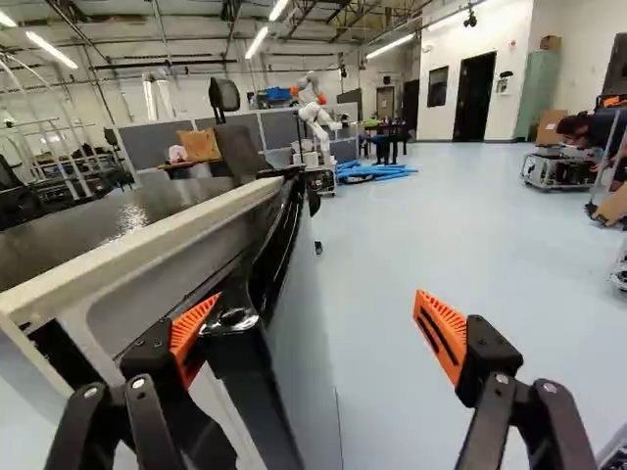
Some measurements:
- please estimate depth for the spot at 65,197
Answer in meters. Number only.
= 3.9
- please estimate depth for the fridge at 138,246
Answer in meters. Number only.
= 0.2
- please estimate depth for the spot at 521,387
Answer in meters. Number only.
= 0.1
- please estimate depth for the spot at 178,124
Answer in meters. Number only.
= 2.8
